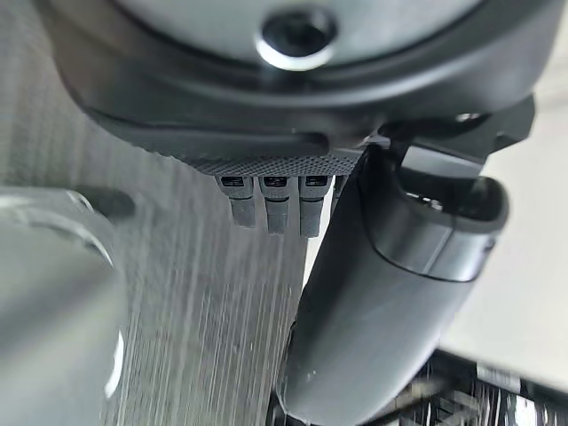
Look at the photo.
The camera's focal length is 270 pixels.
1. How much distance separates the camera from the point at column 44, row 133? Roughly is fine.
approx. 452 mm
2. Which one is less deep in the scene, the point at column 103, row 140 or the point at column 365, row 319?
the point at column 365, row 319
3. What is the Euclidean distance between the point at column 312, row 390 and the point at column 291, row 396? Roughly is fine.
approx. 10 mm
4. For this image, determine the depth of the point at column 312, row 390. Roughly is fine.
approx. 67 mm
5. the depth at the point at column 311, row 144? Roughly is fine.
approx. 65 mm
6. Give the depth of the point at column 327, row 383 relative to the camera. Roughly is fine.
approx. 64 mm
